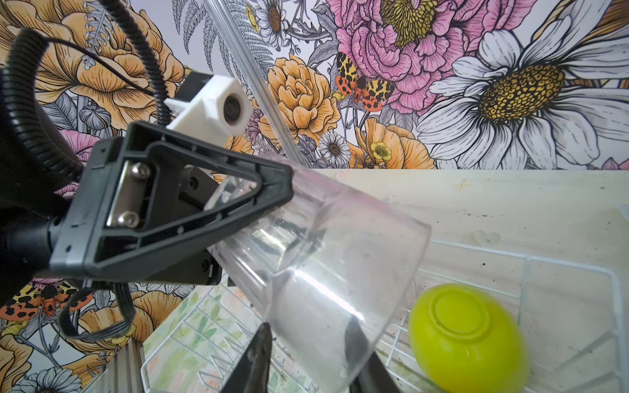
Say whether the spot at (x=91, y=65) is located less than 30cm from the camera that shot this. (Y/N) N
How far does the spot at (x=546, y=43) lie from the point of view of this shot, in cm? about 31.2cm
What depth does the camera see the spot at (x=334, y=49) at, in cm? about 51.3cm
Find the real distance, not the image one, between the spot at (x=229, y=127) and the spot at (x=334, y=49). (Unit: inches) about 18.3in
